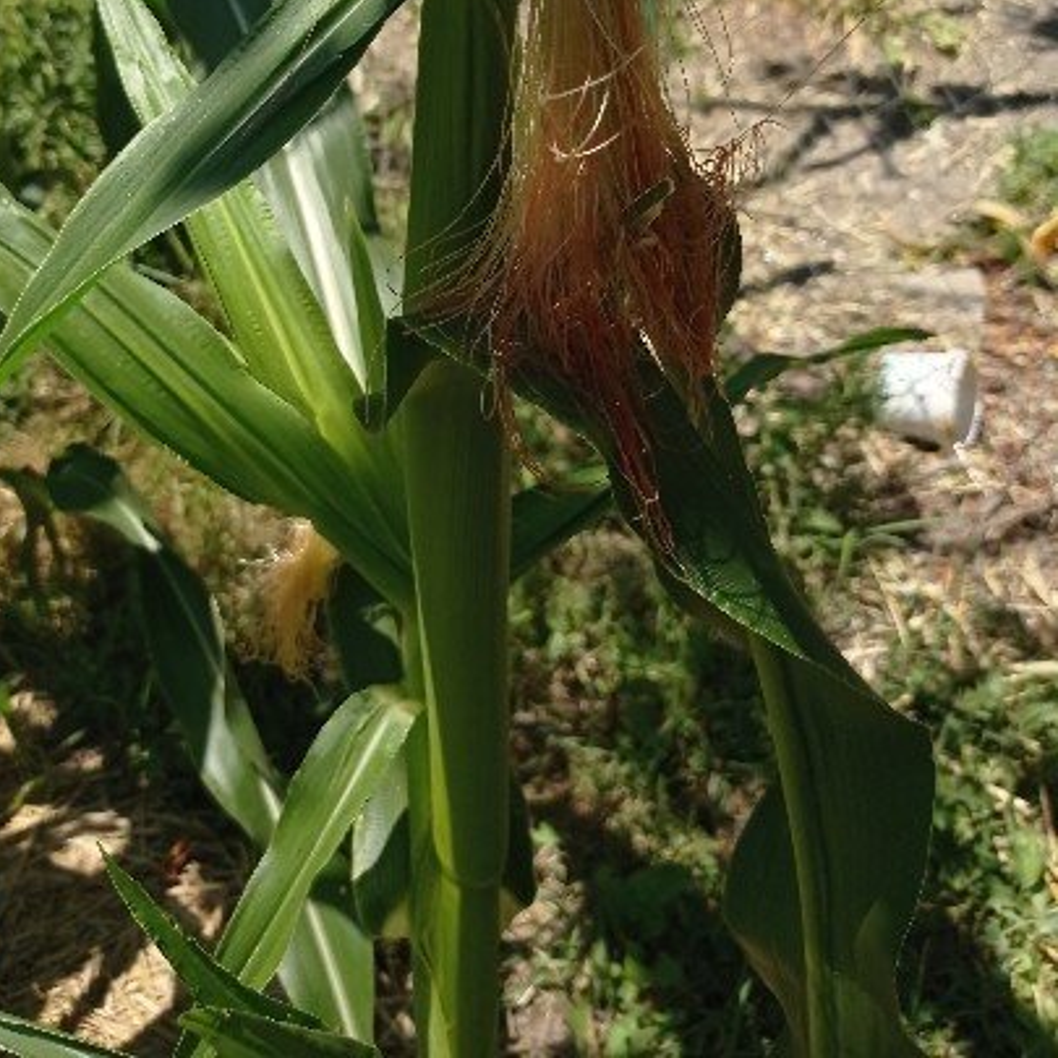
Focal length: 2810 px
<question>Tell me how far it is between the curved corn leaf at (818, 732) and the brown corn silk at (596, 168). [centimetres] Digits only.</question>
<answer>17.2</answer>
